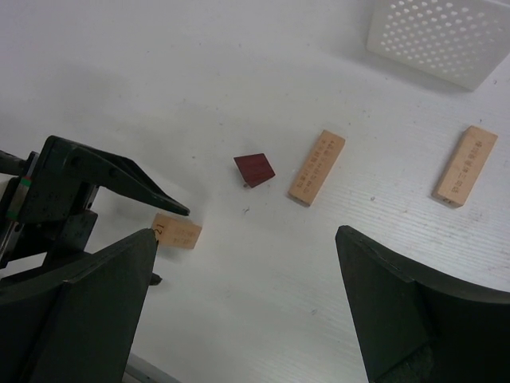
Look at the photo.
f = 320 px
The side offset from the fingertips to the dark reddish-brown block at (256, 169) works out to 0.6 cm right.
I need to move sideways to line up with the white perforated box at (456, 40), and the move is 17.8 cm right.
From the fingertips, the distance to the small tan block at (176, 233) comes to 15.1 cm.
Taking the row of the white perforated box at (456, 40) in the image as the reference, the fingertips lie below it.
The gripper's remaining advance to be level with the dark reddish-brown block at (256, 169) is 14.6 cm.
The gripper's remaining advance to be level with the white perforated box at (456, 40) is 19.1 cm.
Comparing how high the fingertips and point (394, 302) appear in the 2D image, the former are higher.
